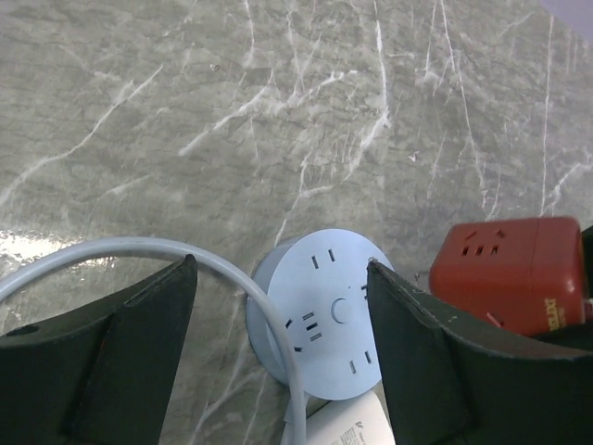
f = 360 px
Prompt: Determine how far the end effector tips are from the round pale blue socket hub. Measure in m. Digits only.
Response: 0.066

